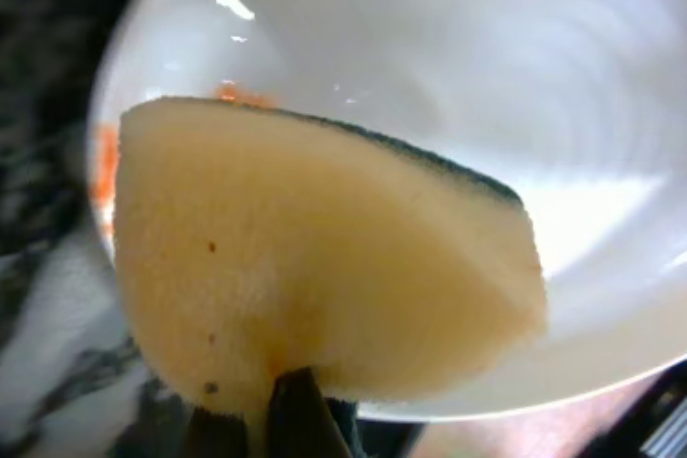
**Question:** Tell me how wide the yellow sponge at <316, 270> is. Report lengths in cm. A rough figure will do. Leave out the unit.
**Answer:** 4

**Question:** What's the camera's distance to the yellow sponge at <316, 270> in cm? A rough figure will do. Leave out the unit.
**Answer:** 8

**Question:** How long would the yellow sponge at <316, 270> be if I held it up to a ruler in cm? A rough figure will do. Leave out the unit.
**Answer:** 6

